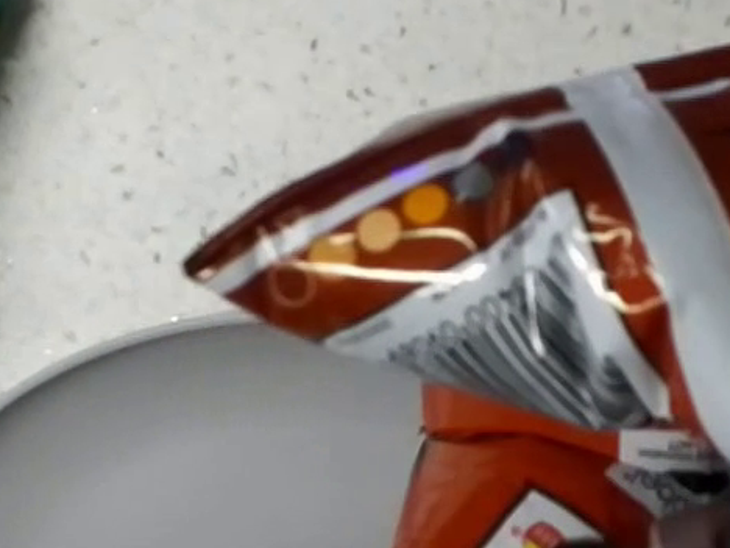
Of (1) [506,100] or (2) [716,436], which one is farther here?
(1) [506,100]

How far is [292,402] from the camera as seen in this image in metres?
0.29

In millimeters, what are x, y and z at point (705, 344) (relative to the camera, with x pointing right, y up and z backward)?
(40, -8, -130)

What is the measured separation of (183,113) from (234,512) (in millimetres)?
105

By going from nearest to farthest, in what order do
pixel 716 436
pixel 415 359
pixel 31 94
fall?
pixel 716 436 < pixel 415 359 < pixel 31 94

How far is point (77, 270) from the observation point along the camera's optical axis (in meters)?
0.30

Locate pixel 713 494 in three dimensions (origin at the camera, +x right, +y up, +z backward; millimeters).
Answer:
(45, -28, -142)

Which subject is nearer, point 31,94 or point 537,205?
point 537,205

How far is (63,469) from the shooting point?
0.31 metres

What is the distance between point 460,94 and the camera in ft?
0.86

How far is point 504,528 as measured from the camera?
6.16 inches

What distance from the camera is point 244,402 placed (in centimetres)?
29.5

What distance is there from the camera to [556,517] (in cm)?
15.4

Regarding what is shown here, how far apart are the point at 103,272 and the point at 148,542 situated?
0.247 feet

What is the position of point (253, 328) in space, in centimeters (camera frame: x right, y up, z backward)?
(-2.6, -1.4, -28.6)

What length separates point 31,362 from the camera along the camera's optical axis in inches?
12.16

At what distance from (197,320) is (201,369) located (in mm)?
14

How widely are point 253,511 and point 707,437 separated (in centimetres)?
19.3

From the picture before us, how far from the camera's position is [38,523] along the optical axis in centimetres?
31.9

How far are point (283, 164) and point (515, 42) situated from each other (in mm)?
61

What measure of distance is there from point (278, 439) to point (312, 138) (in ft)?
0.26

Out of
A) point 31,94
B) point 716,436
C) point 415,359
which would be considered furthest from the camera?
point 31,94
